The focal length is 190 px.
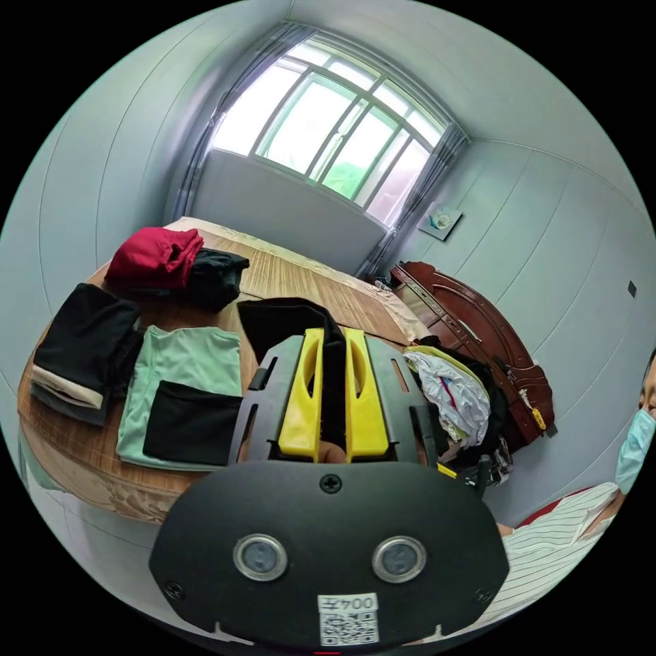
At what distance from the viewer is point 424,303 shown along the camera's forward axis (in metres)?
2.10

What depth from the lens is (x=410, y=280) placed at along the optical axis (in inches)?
93.64

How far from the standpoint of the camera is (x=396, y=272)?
2634mm

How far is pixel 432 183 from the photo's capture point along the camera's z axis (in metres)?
2.20

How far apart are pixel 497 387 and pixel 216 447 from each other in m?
1.61

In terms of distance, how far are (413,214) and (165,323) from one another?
10.917 ft

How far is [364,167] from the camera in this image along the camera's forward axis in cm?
209.4

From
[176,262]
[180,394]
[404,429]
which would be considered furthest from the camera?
[176,262]

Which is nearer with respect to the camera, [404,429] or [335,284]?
[404,429]

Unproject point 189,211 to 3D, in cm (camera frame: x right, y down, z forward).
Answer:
(-173.2, -151.6, 171.0)

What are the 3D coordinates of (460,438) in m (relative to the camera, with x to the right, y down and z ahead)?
(0.735, 0.585, 0.844)

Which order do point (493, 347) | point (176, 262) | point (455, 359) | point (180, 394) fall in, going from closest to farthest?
point (180, 394)
point (176, 262)
point (455, 359)
point (493, 347)

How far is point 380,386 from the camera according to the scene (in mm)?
83

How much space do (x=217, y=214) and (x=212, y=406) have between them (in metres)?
2.47

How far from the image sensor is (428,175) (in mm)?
2112

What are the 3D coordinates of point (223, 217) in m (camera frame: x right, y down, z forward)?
(-1.330, -1.453, 1.931)

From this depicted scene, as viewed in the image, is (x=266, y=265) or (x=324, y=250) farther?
(x=324, y=250)

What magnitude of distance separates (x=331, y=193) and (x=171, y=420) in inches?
110.26

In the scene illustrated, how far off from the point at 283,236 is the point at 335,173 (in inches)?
44.45

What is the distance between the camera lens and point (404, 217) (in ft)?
8.48

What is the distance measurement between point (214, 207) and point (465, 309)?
3157 mm

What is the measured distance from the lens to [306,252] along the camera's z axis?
2.59m

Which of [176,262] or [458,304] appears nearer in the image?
[176,262]
